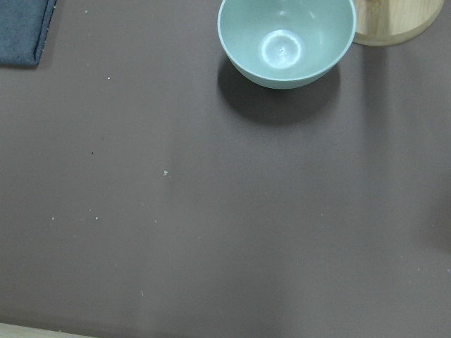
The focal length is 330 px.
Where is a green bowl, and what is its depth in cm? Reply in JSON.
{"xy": [282, 44], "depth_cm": 36.7}
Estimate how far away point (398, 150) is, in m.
0.337
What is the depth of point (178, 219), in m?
0.343
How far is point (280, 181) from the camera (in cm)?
34.2
